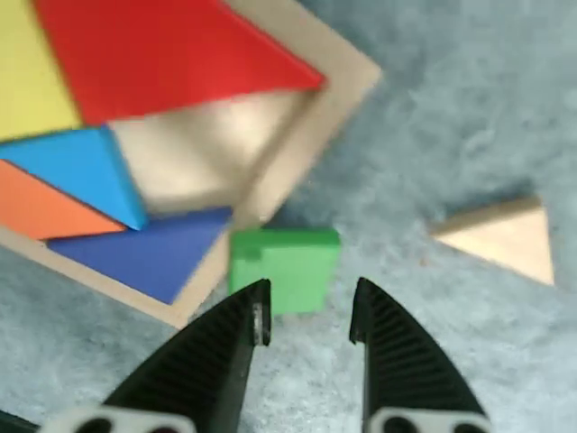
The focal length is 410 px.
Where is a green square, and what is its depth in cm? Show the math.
Location: (283, 266)
Edge pixels: (228, 272), (332, 271)
Span in pixels = √((332 - 228)² + (272 - 271)²) = 104 px
Real span ≈ 3.4 cm
Depth = focal length · real span / span in pixels = 410 · 3.4 / 104 = 13.4 cm
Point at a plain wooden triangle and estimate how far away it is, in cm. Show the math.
Location: (501, 240)
Edge pixels: (489, 260), (514, 197)
Span in pixels = √((514 - 489)² + (260 - 197)²) = 68 px
Real span ≈ 2.2 cm
Depth = focal length · real span / span in pixels = 410 · 2.2 / 68 = 13.3 cm
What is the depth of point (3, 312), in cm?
17.3
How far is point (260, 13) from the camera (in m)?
0.100
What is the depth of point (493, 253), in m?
0.131
